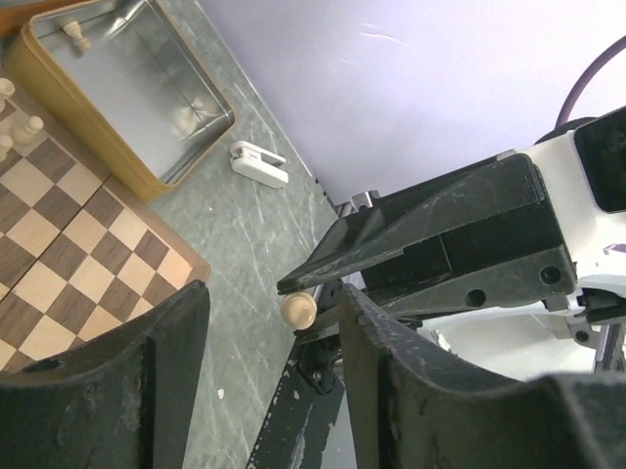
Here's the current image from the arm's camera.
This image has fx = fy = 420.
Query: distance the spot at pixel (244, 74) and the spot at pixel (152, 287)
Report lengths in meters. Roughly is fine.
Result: 0.42 m
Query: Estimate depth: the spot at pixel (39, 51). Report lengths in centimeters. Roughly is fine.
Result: 33 cm
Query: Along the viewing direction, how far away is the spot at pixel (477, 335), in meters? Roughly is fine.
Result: 1.05 m
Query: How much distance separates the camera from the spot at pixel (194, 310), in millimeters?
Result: 124 mm
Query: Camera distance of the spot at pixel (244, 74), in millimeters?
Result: 678 mm
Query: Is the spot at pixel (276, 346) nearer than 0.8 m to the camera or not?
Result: yes
